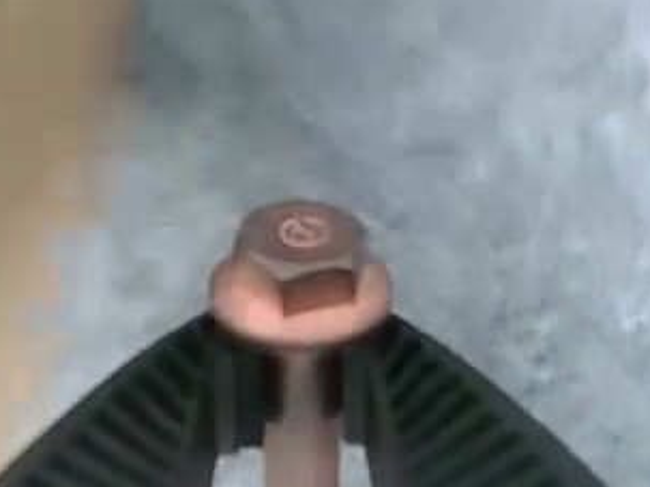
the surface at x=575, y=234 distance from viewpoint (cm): 16.0
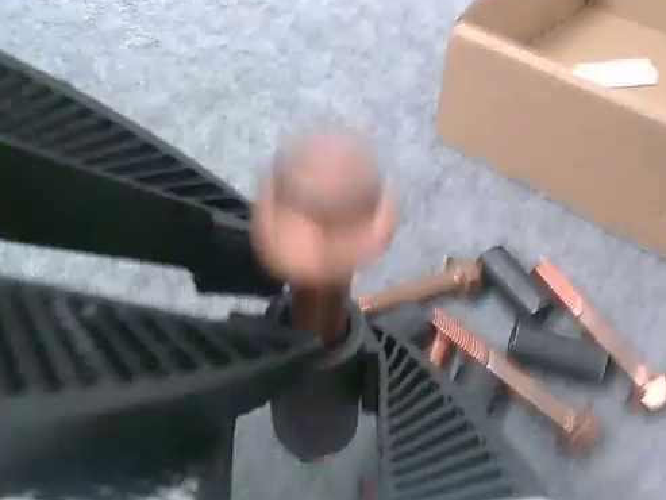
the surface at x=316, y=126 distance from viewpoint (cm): 33.2
